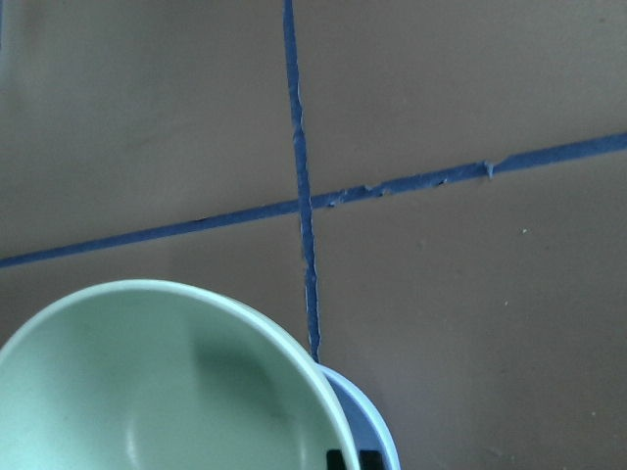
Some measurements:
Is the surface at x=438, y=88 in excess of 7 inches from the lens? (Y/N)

Y

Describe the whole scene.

A large, pale green, round bowl-like object fills the lower left, with the edge of a blue round object showing behind it. Below them is a surface of grey-brown tiles separated by blue lines that cross near the middle. The rest of the tiled surface is mostly bare.

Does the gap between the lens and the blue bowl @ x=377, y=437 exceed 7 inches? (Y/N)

Y

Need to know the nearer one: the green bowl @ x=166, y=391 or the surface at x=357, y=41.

the green bowl @ x=166, y=391

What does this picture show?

A pale green bowl or cup close to the camera, partly covering a blue one, above a grey-brown tiled surface with blue lines between the tiles.

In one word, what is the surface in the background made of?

Tiles

